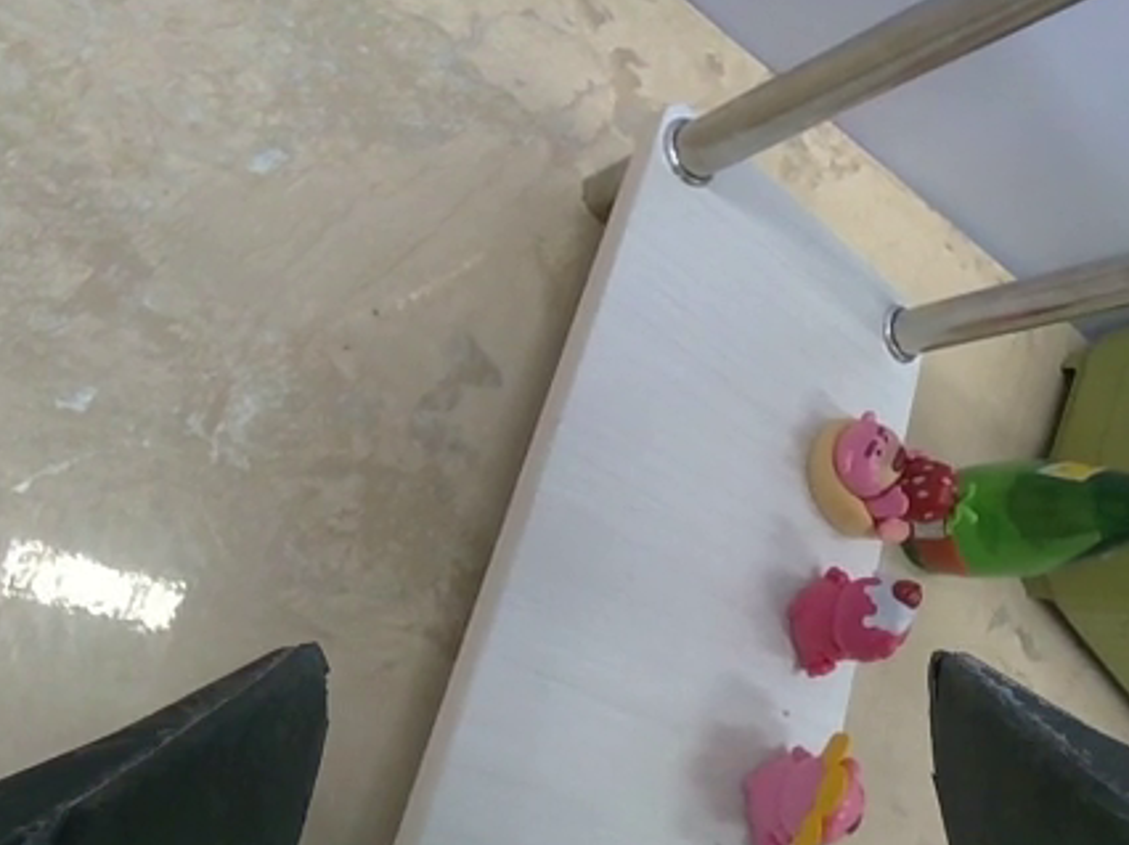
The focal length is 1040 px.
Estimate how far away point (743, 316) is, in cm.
47.5
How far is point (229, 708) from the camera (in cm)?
11.7
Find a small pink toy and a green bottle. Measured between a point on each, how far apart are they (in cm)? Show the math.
Small pink toy: pixel (841, 618), depth ≈ 45.0 cm
Green bottle: pixel (1029, 517), depth ≈ 57.4 cm
Gap in the image plane ≈ 13.1 cm
Depth gap = 57.4 - 45.0 = 12.4 cm
Total distance = sqrt(gap in the image plane^2 + depth gap^2) = sqrt(13.1^2 + 12.4^2) = 18.0 cm
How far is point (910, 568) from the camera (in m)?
0.64
